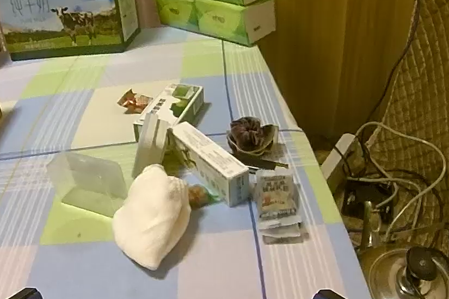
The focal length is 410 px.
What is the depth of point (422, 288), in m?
0.430
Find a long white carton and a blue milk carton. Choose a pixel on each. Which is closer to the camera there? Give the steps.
Long white carton: at (225, 175), depth ≈ 40.9 cm
Blue milk carton: at (59, 4), depth ≈ 71.0 cm
Compare the depths: 40.9 < 71.0
Closer to the camera: long white carton
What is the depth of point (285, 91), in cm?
98.3
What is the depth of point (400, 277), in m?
0.451
